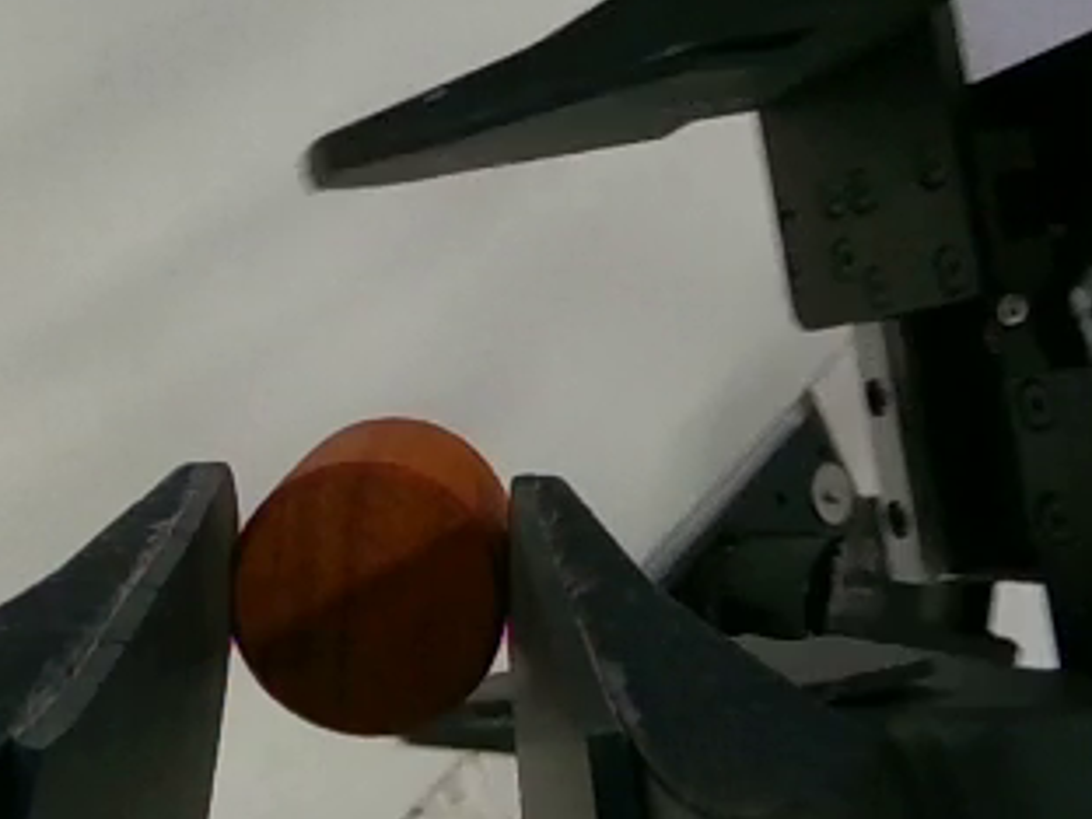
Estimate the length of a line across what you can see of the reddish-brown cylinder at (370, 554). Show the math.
True size ≈ 3.4 cm
Edges: (369, 422), (373, 736)
Size in pixels = √((373 − 369)² + (736 − 422)²) = 314 px
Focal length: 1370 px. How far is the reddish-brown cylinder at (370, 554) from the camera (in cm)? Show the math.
Distance = focal length × true size ÷ size in pixels = 1370 × 3.4 ÷ 314 = 14.8 cm
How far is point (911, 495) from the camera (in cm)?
21.1
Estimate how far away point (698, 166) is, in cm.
65.1
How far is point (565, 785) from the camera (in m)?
0.090
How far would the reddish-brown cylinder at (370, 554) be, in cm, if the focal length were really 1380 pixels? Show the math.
Distance = focal length × true size ÷ size in pixels = 1380 × 3.4 ÷ 314 = 14.9 cm
